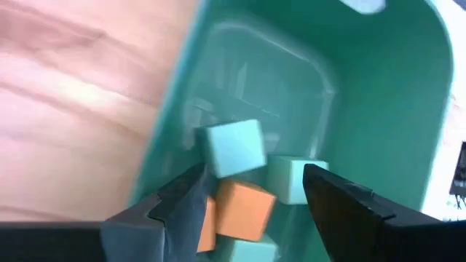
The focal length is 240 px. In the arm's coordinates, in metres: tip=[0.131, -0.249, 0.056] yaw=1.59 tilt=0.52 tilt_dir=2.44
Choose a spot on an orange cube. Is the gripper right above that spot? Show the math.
Orange cube: pixel (237, 212)
Where the gripper would land: (234, 164)
Error right in the image ≈ 0.003 m
Error up in the image ≈ -0.029 m
Image right, in the arm's axes = (cos(yaw), sin(yaw)) = (cos(1.59), sin(1.59)) = (-0.019, 1.000)
Image up, in the arm's axes = (-sin(yaw), cos(yaw)) = (-1.000, -0.019)
Move = error right × image right + error up × image up = 0.003 × (-0.019, 1.000) + (-0.029) × (-1.000, -0.019) = (0.029, 0.004) m
Goal = tip + move = (0.131, -0.249) + (0.029, 0.004) = (0.160, -0.245) m
Length of the move = √(0.029² + 0.004²) = 0.029 m
Lined up (within 0.02 m)? 0.029 ≥ 0.02, so no
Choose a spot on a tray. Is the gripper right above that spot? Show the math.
Tray: pixel (378, 109)
Where the gripper would land: (234, 164)
Error right in the image ≈ 0.102 m
Error up in the image ≈ 0.036 m
Image right, in the arm's axes = (cos(yaw), sin(yaw)) = (cos(1.59), sin(1.59)) = (-0.019, 1.000)
Image up, in the arm's axes = (-sin(yaw), cos(yaw)) = (-1.000, -0.019)
Move = error right × image right + error up × image up = 0.102 × (-0.019, 1.000) + 0.036 × (-1.000, -0.019) = (-0.038, 0.101) m
Goal = tip + move = (0.131, -0.249) + (-0.038, 0.101) = (0.093, -0.148) m
Length of the move = √((-0.038)² + 0.101²) = 0.108 m
Lined up (within 0.02 m)? 0.108 ≥ 0.02, so no
